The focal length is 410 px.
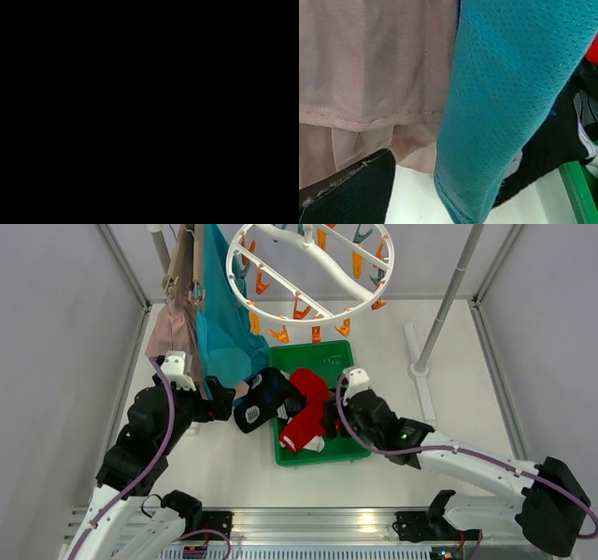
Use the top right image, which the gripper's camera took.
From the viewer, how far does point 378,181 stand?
0.137m

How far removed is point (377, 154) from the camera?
14.3cm

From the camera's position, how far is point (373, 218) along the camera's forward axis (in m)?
0.132

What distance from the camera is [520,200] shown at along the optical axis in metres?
0.411

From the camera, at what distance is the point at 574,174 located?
0.358 meters

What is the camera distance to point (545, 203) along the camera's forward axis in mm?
411

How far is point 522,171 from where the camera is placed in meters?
0.371

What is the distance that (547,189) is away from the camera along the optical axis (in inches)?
16.39
